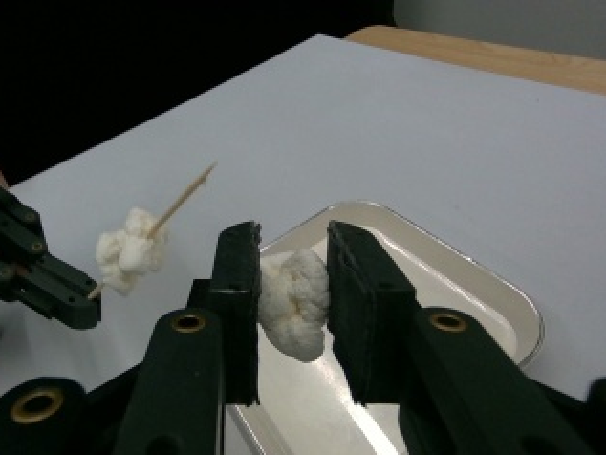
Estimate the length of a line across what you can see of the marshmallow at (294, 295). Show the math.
Real size ≈ 2.5 cm
Endpoints: (294, 251), (294, 358)
Apparent size = 358 − 251 = 107 px
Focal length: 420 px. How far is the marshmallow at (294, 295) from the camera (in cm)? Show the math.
Distance = focal length × real size / apparent size = 420 × 2.5 / 107 = 9.8 cm
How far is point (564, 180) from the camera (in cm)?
28.0
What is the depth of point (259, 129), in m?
0.45
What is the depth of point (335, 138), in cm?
39.6
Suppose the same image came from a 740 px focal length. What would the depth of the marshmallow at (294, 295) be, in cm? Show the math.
Distance = focal length × real size / apparent size = 740 × 2.5 / 107 = 17.3 cm
